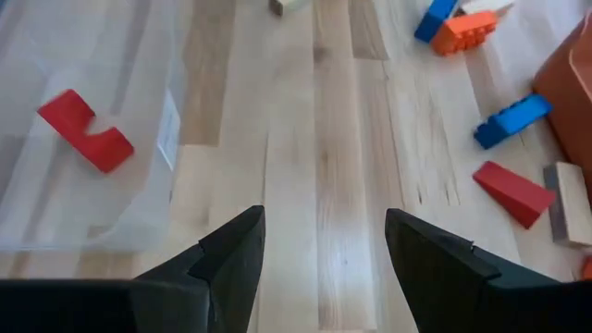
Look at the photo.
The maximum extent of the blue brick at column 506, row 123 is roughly 0.072 meters.
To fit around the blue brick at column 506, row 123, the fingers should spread 0.025 meters.
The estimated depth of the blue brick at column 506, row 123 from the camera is 0.270 meters.
